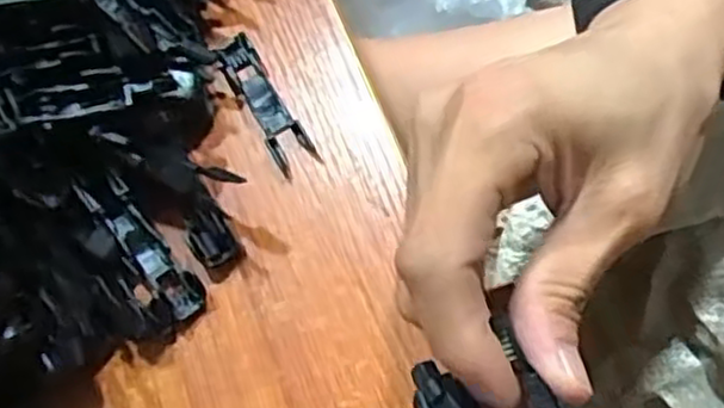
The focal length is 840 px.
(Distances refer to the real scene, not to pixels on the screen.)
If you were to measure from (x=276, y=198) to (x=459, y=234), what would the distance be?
0.386ft

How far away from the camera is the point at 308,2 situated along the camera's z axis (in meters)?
0.31

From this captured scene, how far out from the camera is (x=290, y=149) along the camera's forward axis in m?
0.29

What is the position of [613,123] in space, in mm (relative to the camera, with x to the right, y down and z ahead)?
(58, -19, 191)

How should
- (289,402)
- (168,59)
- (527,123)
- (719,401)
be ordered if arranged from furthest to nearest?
(719,401) → (168,59) → (289,402) → (527,123)

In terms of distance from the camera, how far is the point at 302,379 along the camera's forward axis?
0.864 ft

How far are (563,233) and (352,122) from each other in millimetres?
110

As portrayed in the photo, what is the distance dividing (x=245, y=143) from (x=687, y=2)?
0.15 metres

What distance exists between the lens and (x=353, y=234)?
0.907 ft

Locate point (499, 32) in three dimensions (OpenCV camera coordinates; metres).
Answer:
(0.071, -0.089, 0.431)

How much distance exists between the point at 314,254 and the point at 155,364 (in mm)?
62

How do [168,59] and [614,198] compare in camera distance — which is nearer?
[614,198]

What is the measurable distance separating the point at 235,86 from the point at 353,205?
64 mm

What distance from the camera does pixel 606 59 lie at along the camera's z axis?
20.1cm

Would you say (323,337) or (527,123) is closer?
(527,123)

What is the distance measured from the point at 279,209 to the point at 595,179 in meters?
0.12

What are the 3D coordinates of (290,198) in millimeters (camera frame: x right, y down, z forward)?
(-24, -2, 286)

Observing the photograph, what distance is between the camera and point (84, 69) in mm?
279

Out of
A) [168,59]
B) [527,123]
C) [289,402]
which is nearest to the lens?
[527,123]

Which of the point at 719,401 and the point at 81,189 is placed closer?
the point at 81,189

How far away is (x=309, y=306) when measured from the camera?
0.27 m

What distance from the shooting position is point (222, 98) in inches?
11.95

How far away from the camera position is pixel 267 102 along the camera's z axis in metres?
0.30
